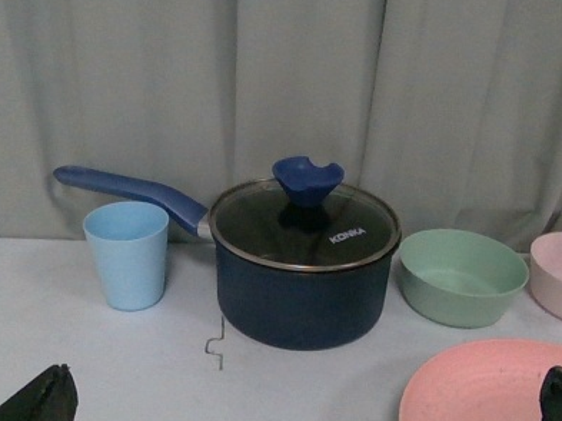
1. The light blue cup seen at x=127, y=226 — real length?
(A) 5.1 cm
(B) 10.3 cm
(B)
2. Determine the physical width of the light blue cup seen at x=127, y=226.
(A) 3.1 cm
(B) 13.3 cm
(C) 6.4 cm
(C)
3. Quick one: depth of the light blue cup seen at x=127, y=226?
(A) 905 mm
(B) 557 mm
(B)
